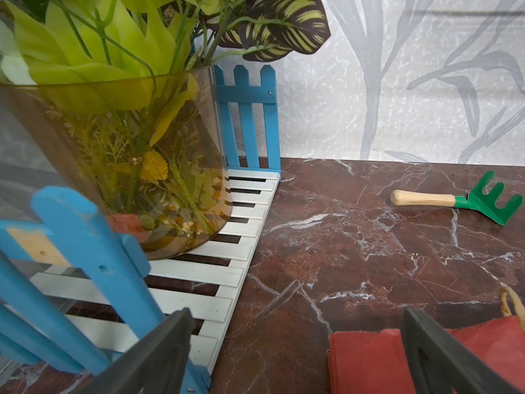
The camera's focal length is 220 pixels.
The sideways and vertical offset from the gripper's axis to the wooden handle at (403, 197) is 15.3 cm right and 5.6 cm down.
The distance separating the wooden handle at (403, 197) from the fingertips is 27.2 cm.
